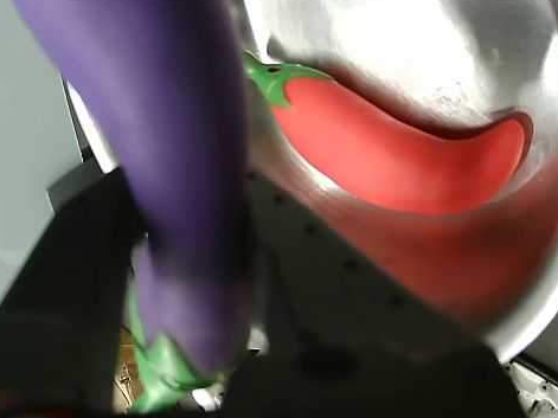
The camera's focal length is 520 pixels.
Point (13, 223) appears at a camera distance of 43 cm.
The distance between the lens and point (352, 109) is 21 cm.
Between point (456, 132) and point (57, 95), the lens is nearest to point (456, 132).
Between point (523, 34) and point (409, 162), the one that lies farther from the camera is point (409, 162).
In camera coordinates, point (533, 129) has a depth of 17 cm.
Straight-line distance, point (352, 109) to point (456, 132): 5 cm.
